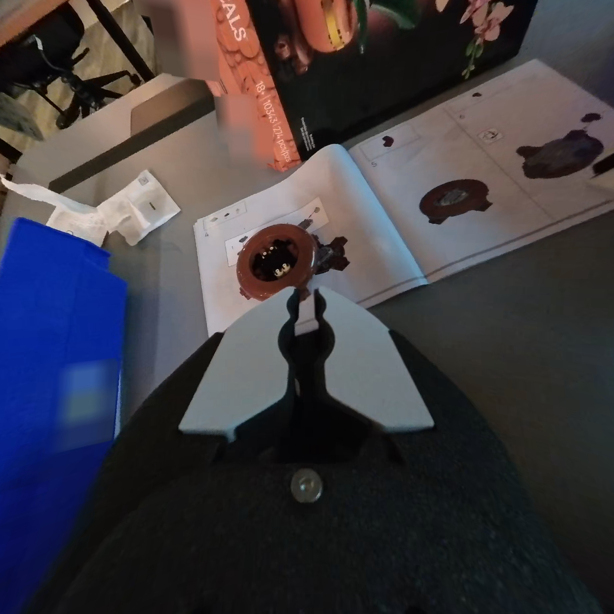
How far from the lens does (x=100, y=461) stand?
0.202 m

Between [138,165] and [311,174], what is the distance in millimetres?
289

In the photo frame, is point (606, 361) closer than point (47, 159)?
Yes

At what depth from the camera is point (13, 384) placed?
0.166 m

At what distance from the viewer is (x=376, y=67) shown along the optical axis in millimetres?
230

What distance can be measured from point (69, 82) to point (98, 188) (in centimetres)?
205.1

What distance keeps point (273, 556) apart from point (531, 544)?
1.77 inches

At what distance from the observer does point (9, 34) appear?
103.1 centimetres

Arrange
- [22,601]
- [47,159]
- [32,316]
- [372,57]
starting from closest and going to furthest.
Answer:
[22,601] → [32,316] → [372,57] → [47,159]

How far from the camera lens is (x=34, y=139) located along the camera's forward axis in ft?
6.175

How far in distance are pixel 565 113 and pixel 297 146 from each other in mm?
240

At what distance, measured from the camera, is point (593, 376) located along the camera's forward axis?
156 mm

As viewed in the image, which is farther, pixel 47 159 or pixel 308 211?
pixel 47 159

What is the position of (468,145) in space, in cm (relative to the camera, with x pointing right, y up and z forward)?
(15.0, 15.0, 23.9)

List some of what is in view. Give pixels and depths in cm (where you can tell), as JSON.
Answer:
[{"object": "blue bin", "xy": [49, 332], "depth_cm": 19.5}, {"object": "office chair", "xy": [49, 66], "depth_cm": 116.1}, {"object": "torn white paper bag", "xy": [133, 212], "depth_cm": 29.9}, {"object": "brown ring-shaped brick pot", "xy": [244, 265]}, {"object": "grey table", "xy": [498, 332], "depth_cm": 17.8}, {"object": "open instruction booklet", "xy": [398, 216], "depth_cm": 23.2}]

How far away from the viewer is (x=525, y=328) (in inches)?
6.87

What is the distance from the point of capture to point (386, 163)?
25.7cm

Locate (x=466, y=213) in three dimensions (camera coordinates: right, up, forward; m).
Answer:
(0.134, 0.079, 0.216)
